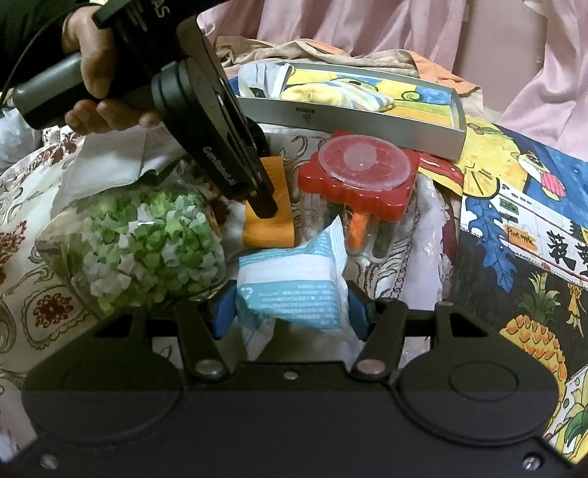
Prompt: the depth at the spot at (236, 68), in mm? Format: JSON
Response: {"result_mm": 505}

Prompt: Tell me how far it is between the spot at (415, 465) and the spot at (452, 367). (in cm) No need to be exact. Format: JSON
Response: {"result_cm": 3}

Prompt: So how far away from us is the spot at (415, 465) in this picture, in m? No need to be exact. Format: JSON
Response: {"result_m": 0.03}

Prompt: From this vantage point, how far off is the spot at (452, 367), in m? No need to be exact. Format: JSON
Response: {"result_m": 0.05}

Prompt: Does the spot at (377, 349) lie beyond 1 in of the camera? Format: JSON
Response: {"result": true}

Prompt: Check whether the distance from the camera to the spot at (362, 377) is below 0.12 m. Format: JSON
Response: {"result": true}

